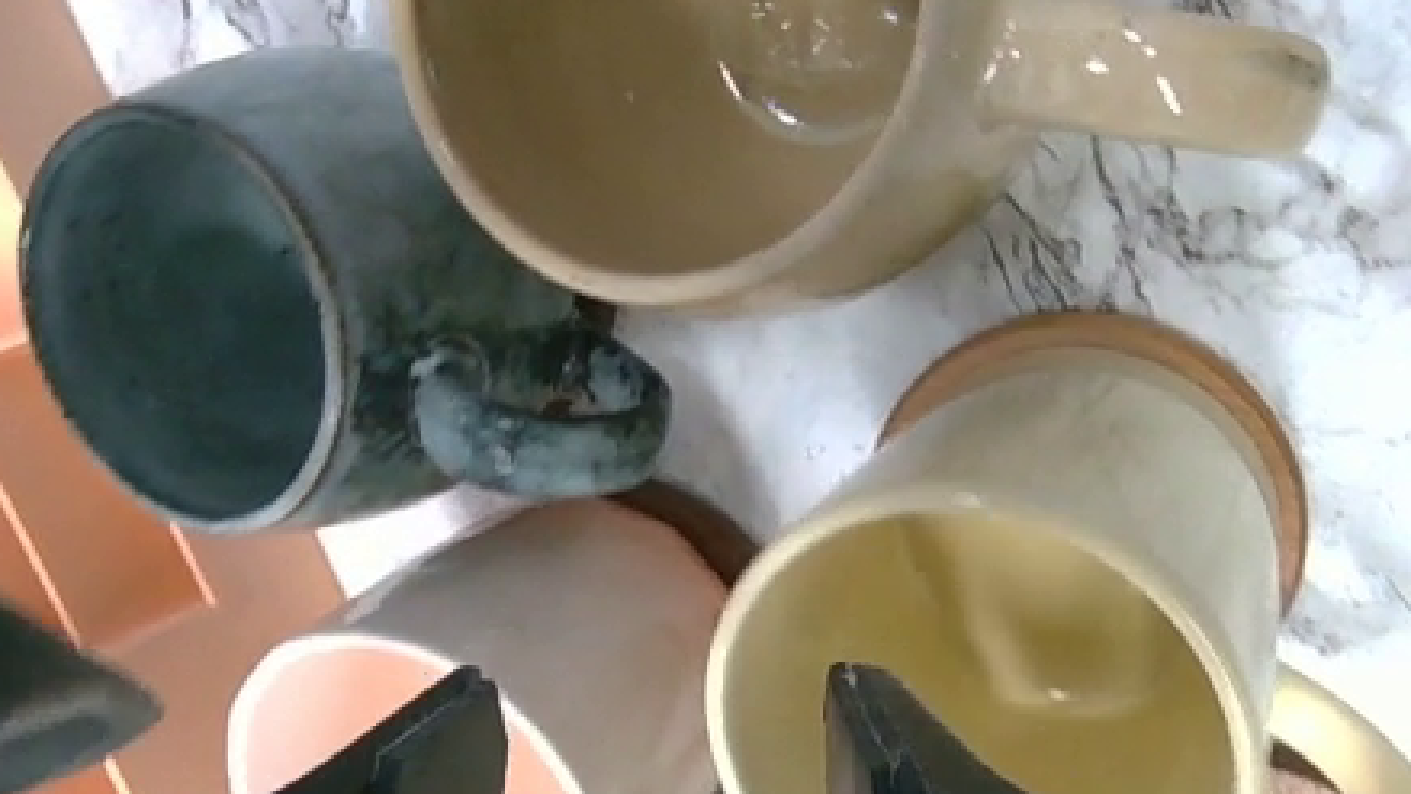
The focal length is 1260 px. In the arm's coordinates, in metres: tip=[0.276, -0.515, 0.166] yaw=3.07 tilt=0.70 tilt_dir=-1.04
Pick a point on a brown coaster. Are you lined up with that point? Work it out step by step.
Brown coaster: pixel (991, 358)
Spot straight below the gripper: (791, 586)
Error right in the image ≈ 0.006 m
Error up in the image ≈ 0.019 m
Image right, in the arm's axes = (cos(yaw), sin(yaw)) = (cos(3.07), sin(3.07)) = (-0.997, 0.072)
Image up, in the arm's axes = (-sin(yaw), cos(yaw)) = (-0.072, -0.997)
Move = error right × image right + error up × image up = 0.006 × (-0.997, 0.072) + 0.019 × (-0.072, -0.997) = (-0.007, -0.019) m
Goal = tip + move = (0.276, -0.515) + (-0.007, -0.019) = (0.269, -0.534) m
Length of the move = √((-0.007)² + (-0.019)²) = 0.02025 m
Lined up (within 0.02 m)? 0.02025 ≥ 0.02, so no
